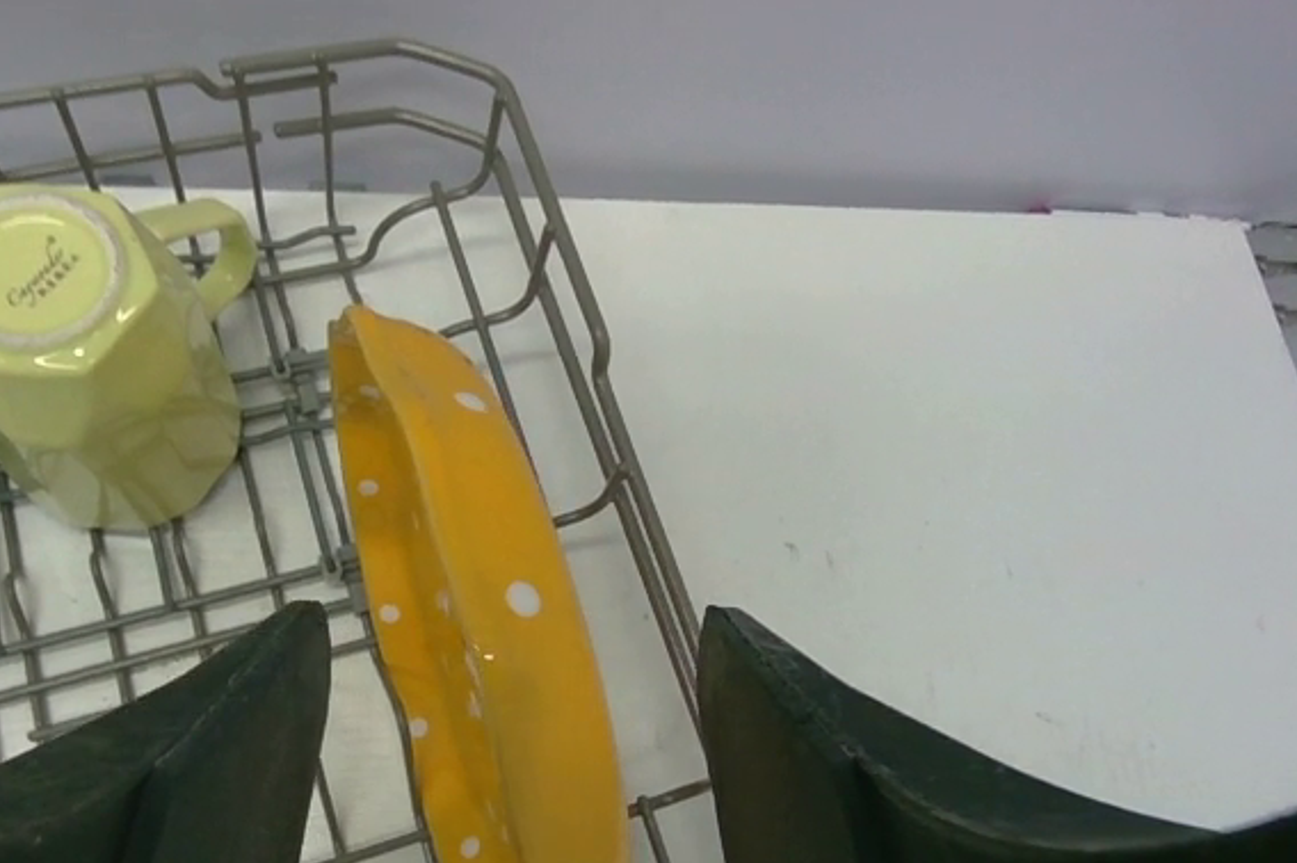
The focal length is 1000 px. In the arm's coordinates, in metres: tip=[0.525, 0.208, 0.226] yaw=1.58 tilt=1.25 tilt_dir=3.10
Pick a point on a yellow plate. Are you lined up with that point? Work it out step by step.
Yellow plate: pixel (469, 581)
Going straight down, the gripper lands at: (492, 662)
Error right in the picture ≈ -0.005 m
Error up in the picture ≈ 0.014 m
Picture right, in the arm's axes = (cos(yaw), sin(yaw)) = (cos(1.58), sin(1.58)) = (-0.009, 1.000)
Picture up, in the arm's axes = (-sin(yaw), cos(yaw)) = (-1.000, -0.009)
Move = error right * picture right + error up * picture up = -0.005 * (-0.009, 1.000) + 0.014 * (-1.000, -0.009) = (-0.014, -0.005) m
New position = tip + move = (0.525, 0.208) + (-0.014, -0.005) = (0.511, 0.203) m
Length of the move = sqrt((-0.014)^2 + (-0.005)^2) = 0.015 m
Lined up (within 0.02 m)? 0.015 < 0.02, so yes
